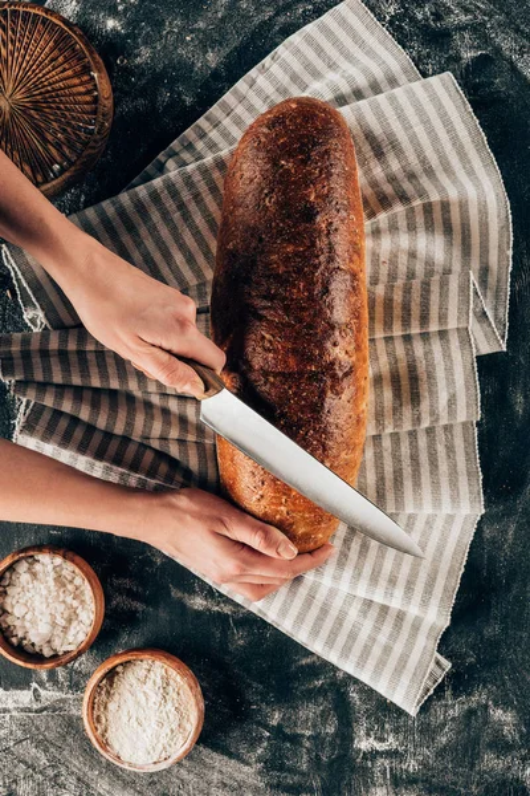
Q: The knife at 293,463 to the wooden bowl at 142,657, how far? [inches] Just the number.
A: 10.6
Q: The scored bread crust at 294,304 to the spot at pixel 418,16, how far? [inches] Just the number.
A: 12.4
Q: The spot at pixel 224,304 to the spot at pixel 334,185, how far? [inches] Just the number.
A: 5.0
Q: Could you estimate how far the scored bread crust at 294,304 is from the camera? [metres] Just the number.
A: 0.835
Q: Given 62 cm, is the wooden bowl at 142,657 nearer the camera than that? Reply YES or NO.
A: NO
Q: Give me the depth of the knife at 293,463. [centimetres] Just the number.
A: 80.1
